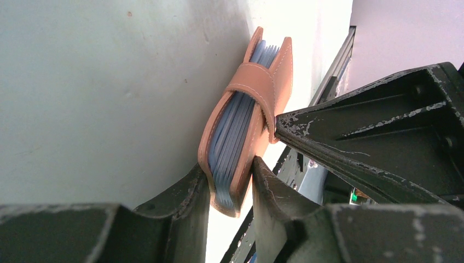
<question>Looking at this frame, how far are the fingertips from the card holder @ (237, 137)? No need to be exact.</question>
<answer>Estimated at 3 cm.</answer>
